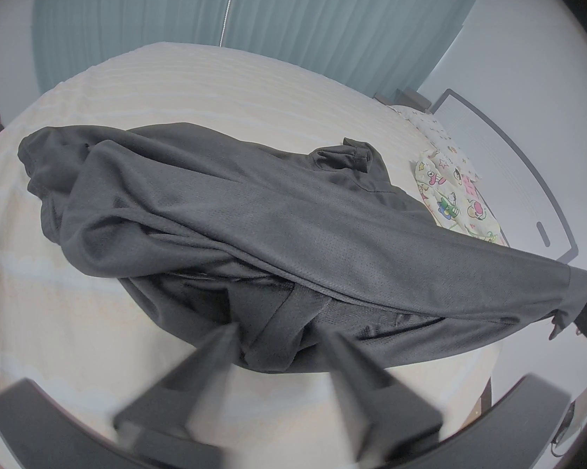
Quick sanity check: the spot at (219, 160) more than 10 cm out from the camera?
Yes
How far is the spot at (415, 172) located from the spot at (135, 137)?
54.6 cm
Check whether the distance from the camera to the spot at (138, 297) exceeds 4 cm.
Yes
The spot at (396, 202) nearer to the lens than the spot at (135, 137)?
No
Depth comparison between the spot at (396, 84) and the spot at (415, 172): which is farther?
The spot at (396, 84)
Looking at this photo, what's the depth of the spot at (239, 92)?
28.9 cm
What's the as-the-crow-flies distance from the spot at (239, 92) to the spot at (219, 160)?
23.7 cm
